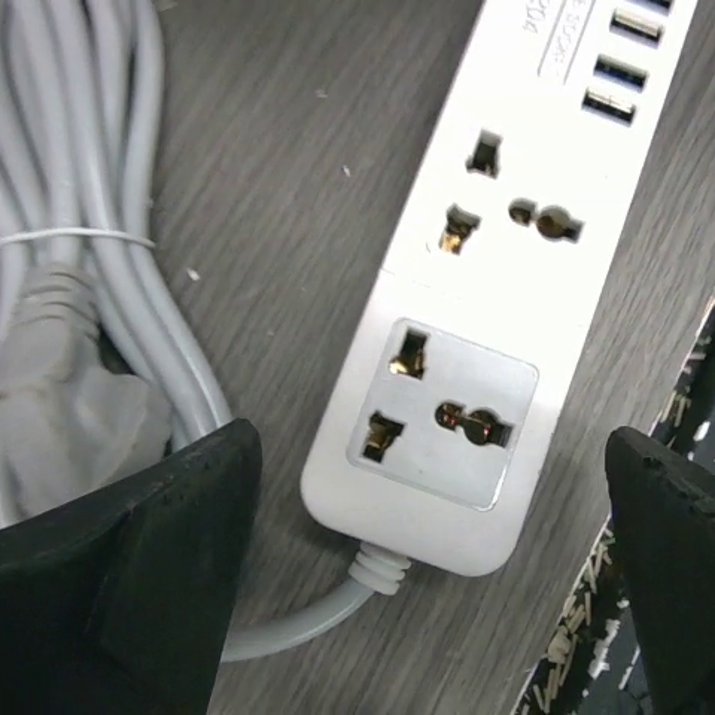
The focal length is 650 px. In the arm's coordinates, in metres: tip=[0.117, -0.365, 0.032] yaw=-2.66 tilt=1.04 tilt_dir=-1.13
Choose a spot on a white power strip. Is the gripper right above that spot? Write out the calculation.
White power strip: at (426, 458)
Going straight down, the gripper lands at: (431, 438)
Offset right in the picture: about -0.001 m
Offset up in the picture: about -0.005 m
Picture right, in the arm's axes = (cos(yaw), sin(yaw)) = (cos(-2.66), sin(-2.66)) = (-0.886, -0.463)
Picture up, in the arm's axes = (-sin(yaw), cos(yaw)) = (0.463, -0.886)
Move = offset right * picture right + offset up * picture up = -0.001 * (-0.886, -0.463) + (-0.005) * (0.463, -0.886) = (-0.001, 0.005) m
Target = tip + move = (0.117, -0.365) + (-0.001, 0.005) = (0.116, -0.360) m
Length of the move = sqrt((-0.001)^2 + 0.005^2) = 0.005 m
Lined up (within 0.02 m)? 0.005 < 0.02, so yes
